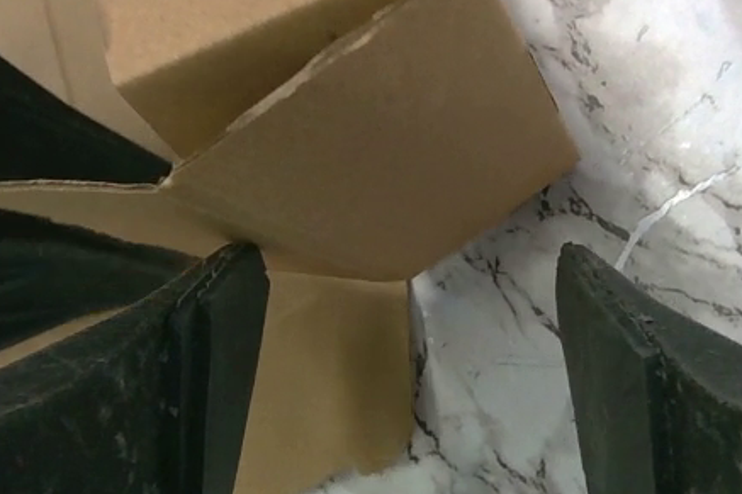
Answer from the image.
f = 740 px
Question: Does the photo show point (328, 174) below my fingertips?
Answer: no

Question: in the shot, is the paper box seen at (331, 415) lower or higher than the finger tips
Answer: lower

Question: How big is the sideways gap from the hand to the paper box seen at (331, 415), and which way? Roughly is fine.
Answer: left by 2 cm

